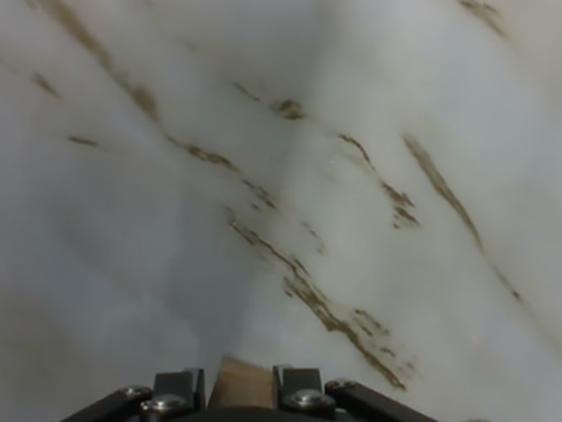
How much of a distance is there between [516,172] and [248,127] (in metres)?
0.099

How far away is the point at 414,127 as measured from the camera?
0.272 metres

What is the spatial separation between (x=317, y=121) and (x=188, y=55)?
5.3 cm

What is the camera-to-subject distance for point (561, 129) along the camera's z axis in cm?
27.3

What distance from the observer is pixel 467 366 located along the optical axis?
0.278 m

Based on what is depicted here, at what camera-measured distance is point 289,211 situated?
27.4cm

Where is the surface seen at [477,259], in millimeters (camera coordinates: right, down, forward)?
(71, 18, 276)

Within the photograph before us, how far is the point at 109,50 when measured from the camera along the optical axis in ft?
0.883

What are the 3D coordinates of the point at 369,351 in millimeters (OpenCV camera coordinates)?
(32, 52, 277)

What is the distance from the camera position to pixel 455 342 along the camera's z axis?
0.277m

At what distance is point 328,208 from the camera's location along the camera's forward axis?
27.4cm

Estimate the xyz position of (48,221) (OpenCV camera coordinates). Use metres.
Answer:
(-0.086, 0.004, 0.273)

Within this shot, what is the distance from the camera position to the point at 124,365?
277mm

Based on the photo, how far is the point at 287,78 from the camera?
0.271m

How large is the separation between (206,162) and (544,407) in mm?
152

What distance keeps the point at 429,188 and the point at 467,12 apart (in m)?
0.065

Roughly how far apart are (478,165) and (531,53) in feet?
0.146

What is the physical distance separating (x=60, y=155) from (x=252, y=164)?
0.234 feet
